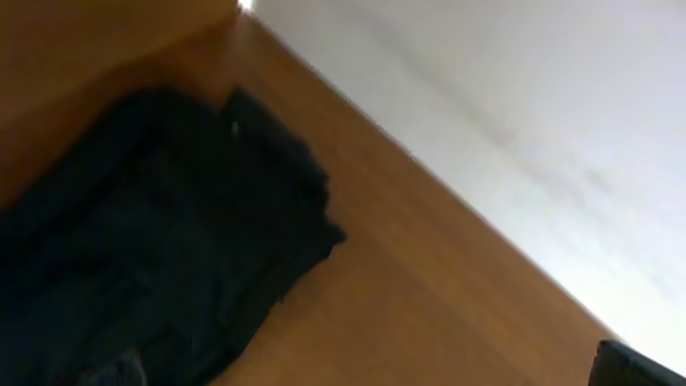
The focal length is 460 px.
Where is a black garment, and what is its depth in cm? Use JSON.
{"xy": [146, 253], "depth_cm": 40.5}
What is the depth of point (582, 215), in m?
0.566
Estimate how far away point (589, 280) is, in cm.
62.1
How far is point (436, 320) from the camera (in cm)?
56.1
